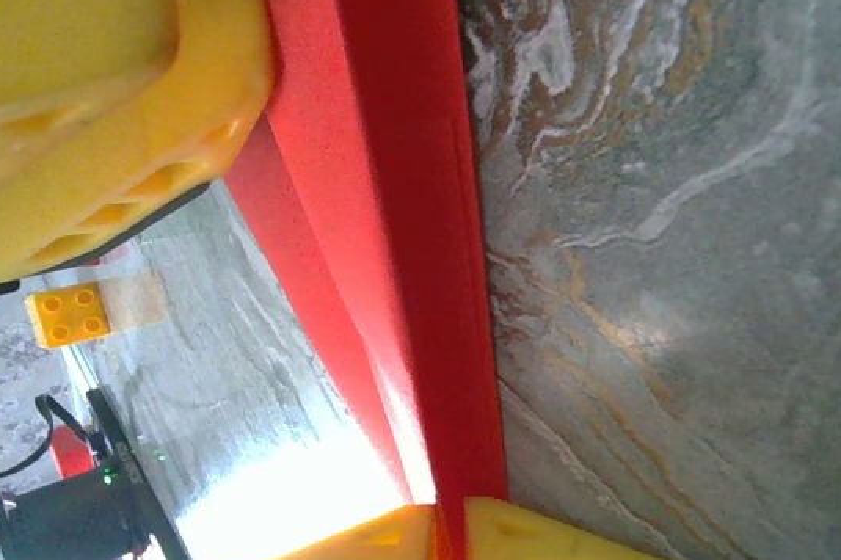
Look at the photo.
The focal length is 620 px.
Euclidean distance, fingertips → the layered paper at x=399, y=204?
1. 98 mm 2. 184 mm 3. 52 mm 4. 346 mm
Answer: 3.
